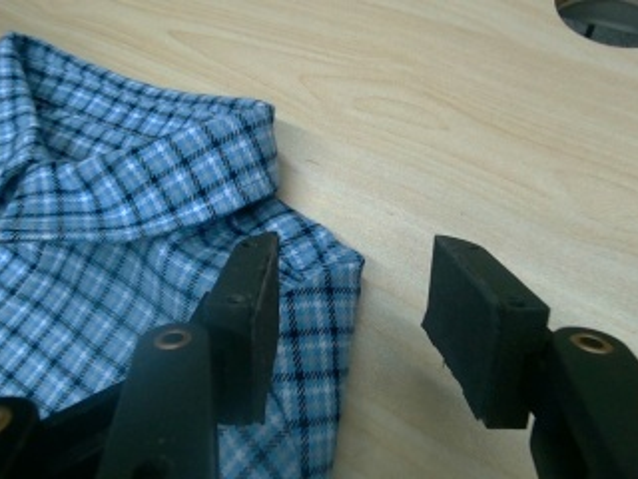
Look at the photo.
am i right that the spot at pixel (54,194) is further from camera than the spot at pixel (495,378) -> yes
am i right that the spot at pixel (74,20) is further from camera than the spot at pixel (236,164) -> yes
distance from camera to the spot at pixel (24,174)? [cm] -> 14.1
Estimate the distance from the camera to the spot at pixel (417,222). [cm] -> 14.3
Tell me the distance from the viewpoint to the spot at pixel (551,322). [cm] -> 12.4
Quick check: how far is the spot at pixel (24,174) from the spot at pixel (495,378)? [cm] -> 15.1
